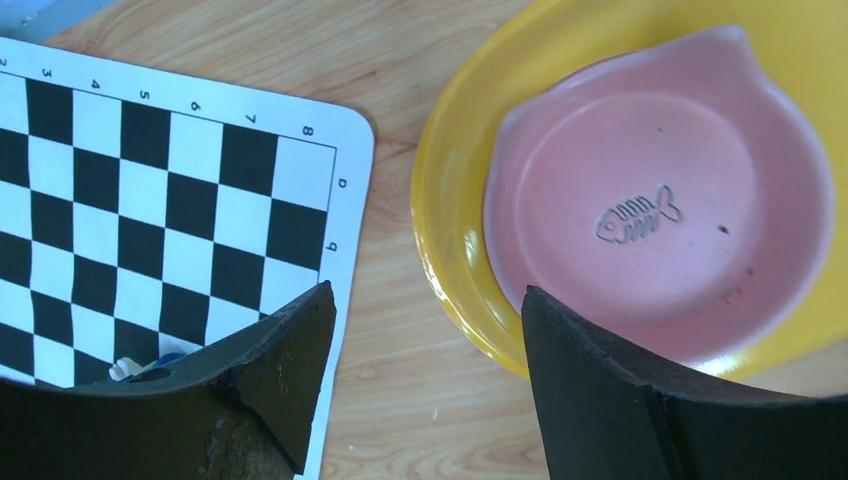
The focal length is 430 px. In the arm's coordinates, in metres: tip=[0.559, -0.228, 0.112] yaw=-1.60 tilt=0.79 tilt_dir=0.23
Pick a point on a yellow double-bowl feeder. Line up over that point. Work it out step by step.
Yellow double-bowl feeder: pixel (560, 57)
Spot straight below the gripper: (467, 256)
Error right in the picture ~ 0.043 m
Error up in the picture ~ 0.098 m
Picture right, in the arm's axes = (cos(yaw), sin(yaw)) = (cos(-1.60), sin(-1.60)) = (-0.029, -1.000)
Picture up, in the arm's axes = (-sin(yaw), cos(yaw)) = (1.000, -0.029)
Move = error right * picture right + error up * picture up = 0.043 * (-0.029, -1.000) + 0.098 * (1.000, -0.029) = (0.097, -0.046) m
Target = tip + move = (0.559, -0.228) + (0.097, -0.046) = (0.656, -0.274) m
Length of the move = sqrt(0.097**2 + (-0.046)**2) = 0.107 m
Already lined up (within 0.02 m)? 0.107 >= 0.02, so no
